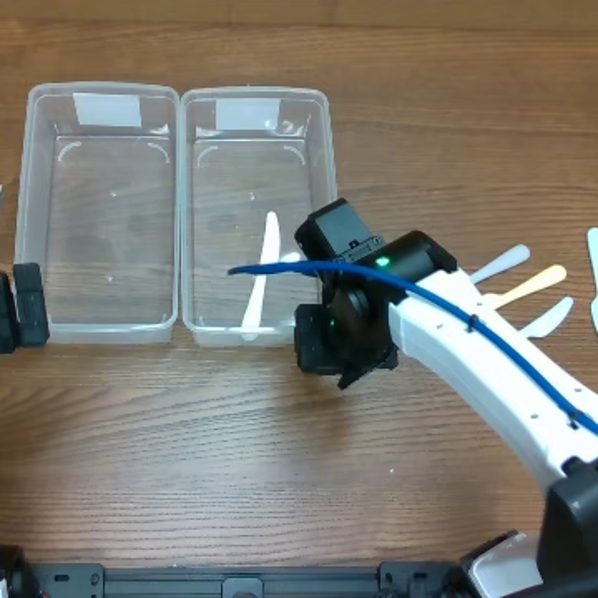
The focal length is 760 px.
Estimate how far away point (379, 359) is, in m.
0.753
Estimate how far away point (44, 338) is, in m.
0.618
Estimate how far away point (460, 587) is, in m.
0.715
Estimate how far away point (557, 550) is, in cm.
46.4
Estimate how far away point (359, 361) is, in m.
0.739
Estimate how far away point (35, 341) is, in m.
0.619
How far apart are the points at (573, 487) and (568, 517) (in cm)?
1.7
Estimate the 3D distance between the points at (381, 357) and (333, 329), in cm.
7.4
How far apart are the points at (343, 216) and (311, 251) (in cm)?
4.5
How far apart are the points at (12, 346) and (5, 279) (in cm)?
5.3
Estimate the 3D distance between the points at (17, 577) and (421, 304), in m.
0.439
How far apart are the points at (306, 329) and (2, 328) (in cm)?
29.7
